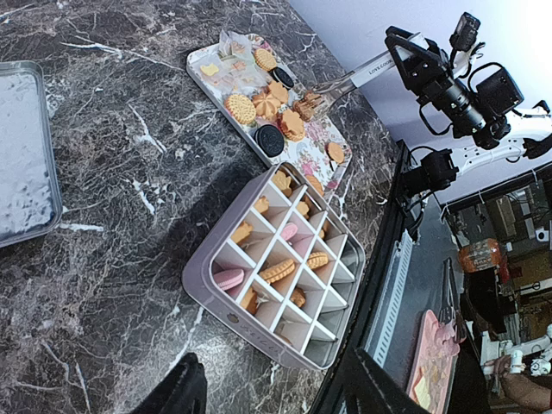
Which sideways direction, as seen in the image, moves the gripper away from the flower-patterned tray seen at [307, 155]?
left
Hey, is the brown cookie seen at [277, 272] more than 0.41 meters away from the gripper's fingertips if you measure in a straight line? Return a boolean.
false
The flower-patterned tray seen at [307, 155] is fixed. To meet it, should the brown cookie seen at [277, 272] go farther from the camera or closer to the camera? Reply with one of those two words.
farther
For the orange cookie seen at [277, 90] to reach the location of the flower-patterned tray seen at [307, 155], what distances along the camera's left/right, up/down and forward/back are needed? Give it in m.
right by 0.049 meters, down by 0.105 meters, forward by 0.019 meters
